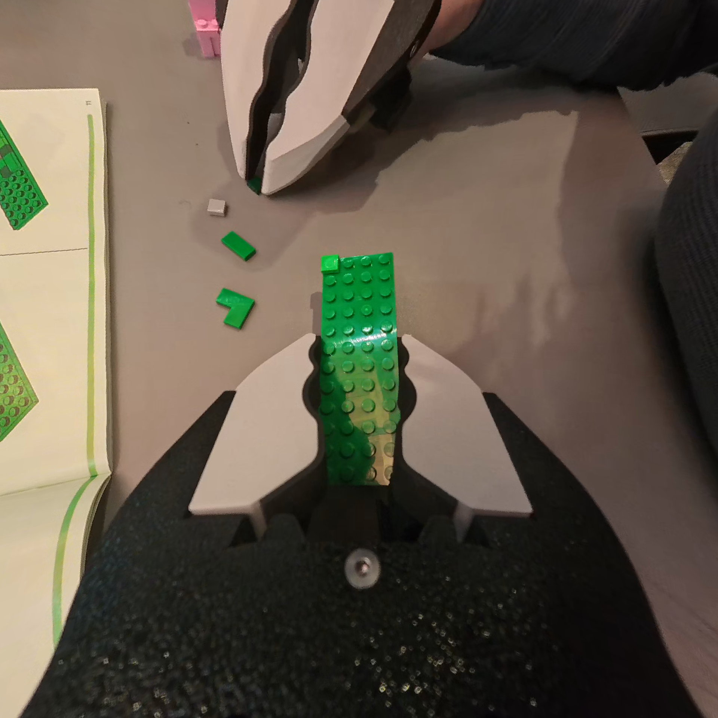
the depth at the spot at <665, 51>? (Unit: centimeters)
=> 21.6 cm
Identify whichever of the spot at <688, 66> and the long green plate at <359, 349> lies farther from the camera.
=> The spot at <688, 66>
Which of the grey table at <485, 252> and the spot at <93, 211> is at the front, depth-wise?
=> The spot at <93, 211>
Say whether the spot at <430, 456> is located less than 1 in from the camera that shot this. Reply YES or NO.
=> NO
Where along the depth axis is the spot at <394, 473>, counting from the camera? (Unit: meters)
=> 0.083 m
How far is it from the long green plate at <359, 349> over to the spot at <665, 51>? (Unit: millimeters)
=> 322 mm
